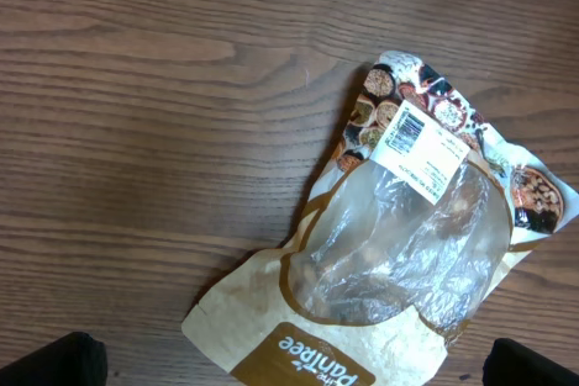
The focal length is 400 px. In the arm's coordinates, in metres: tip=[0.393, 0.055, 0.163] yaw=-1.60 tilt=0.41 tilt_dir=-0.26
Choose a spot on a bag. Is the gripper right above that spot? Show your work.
Bag: at (330, 323)
Spot straight below the gripper: (264, 252)
Gap right in the picture ~ 0.035 m
Gap up in the picture ~ -0.033 m
Picture right, in the arm's axes = (cos(yaw), sin(yaw)) = (cos(-1.60), sin(-1.60)) = (-0.029, -1.000)
Picture up, in the arm's axes = (-sin(yaw), cos(yaw)) = (1.000, -0.029)
Move = gap right * picture right + gap up * picture up = 0.035 * (-0.029, -1.000) + (-0.033) * (1.000, -0.029) = (-0.034, -0.034) m
Goal = tip + move = (0.393, 0.055) + (-0.034, -0.034) = (0.359, 0.021) m
Length of the move = sqrt((-0.034)**2 + (-0.034)**2) = 0.048 m
Lined up (within 0.02 m)? 0.048 >= 0.02, so no
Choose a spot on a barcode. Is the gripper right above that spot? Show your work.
Barcode: at (406, 132)
Spot straight below the gripper: (264, 252)
Gap right in the picture ~ 0.075 m
Gap up in the picture ~ 0.072 m
Picture right, in the arm's axes = (cos(yaw), sin(yaw)) = (cos(-1.60), sin(-1.60)) = (-0.029, -1.000)
Picture up, in the arm's axes = (-sin(yaw), cos(yaw)) = (1.000, -0.029)
Move = gap right * picture right + gap up * picture up = 0.075 * (-0.029, -1.000) + 0.072 * (1.000, -0.029) = (0.070, -0.077) m
Goal = tip + move = (0.393, 0.055) + (0.070, -0.077) = (0.463, -0.022) m
Length of the move = sqrt(0.070**2 + (-0.077)**2) = 0.104 m
Lined up (within 0.02 m)? 0.104 >= 0.02, so no
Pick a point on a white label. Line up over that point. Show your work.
White label: at (420, 152)
Spot straight below the gripper: (264, 252)
Gap right in the picture ~ 0.081 m
Gap up in the picture ~ 0.061 m
Picture right, in the arm's axes = (cos(yaw), sin(yaw)) = (cos(-1.60), sin(-1.60)) = (-0.029, -1.000)
Picture up, in the arm's axes = (-sin(yaw), cos(yaw)) = (1.000, -0.029)
Move = gap right * picture right + gap up * picture up = 0.081 * (-0.029, -1.000) + 0.061 * (1.000, -0.029) = (0.059, -0.083) m
Goal = tip + move = (0.393, 0.055) + (0.059, -0.083) = (0.452, -0.028) m
Length of the move = sqrt(0.059**2 + (-0.083)**2) = 0.102 m
Lined up before moving (within 0.02 m)? 0.102 >= 0.02, so no
